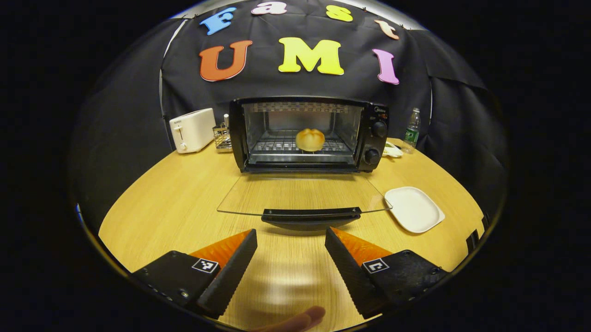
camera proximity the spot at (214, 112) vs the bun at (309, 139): The bun at (309, 139)
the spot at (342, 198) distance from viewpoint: 10 in
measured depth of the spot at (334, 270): 5 in
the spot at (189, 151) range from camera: 17 in
